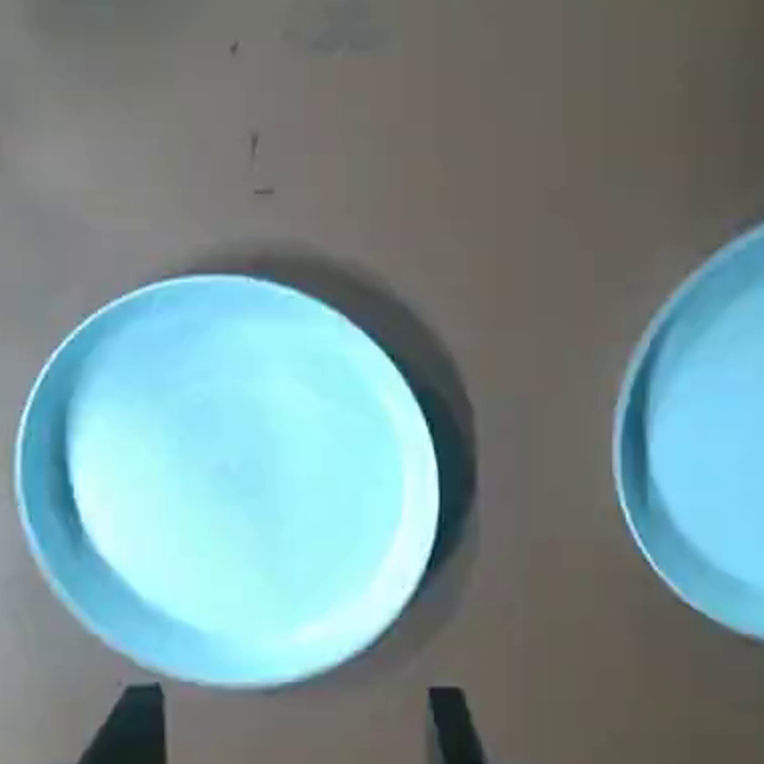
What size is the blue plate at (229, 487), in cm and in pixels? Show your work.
True span ≈ 19.3 cm
Opposite edges: (17, 481), (437, 481)
Span in the image = 437 - 17 = 420 px
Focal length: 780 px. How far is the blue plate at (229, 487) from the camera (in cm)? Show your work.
Depth = focal length · true span / span in the image = 780 · 19.3 / 420 = 35.8 cm
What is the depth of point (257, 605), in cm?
37.5
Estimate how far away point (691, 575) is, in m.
0.350
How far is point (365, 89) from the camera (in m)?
0.317
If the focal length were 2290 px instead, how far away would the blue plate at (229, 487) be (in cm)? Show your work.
Depth = focal length · true span / span in the image = 2290 · 19.3 / 420 = 105.2 cm
